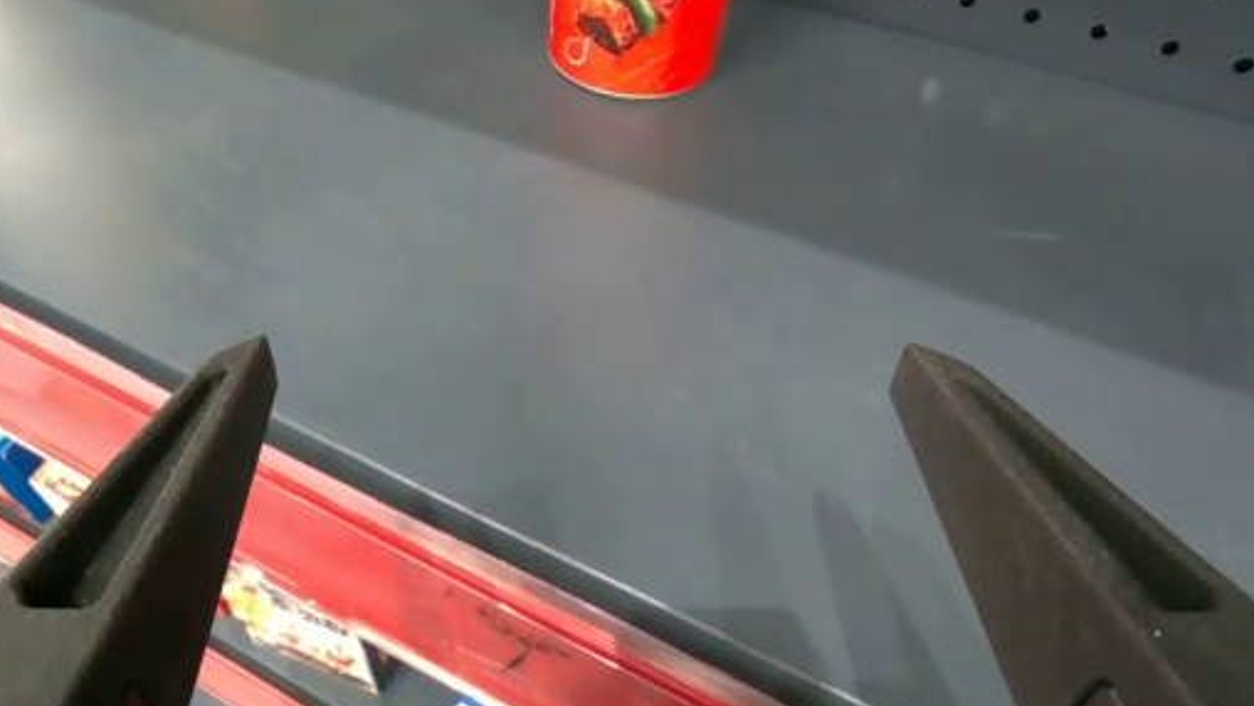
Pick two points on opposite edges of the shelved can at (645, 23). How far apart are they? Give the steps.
Real span ~ 6.5 cm
Edge pixels: (551, 23), (722, 23)
Span in pixels = 722 - 551 = 171 px
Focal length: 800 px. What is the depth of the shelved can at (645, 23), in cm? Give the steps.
Depth = focal length * real span / span in pixels = 800 * 6.5 / 171 = 30.4 cm
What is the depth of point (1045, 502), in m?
0.089
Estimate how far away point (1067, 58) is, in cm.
33.4
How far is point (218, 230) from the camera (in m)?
0.274
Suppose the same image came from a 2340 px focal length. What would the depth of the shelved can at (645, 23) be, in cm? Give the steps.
Depth = focal length * real span / span in pixels = 2340 * 6.5 / 171 = 88.9 cm
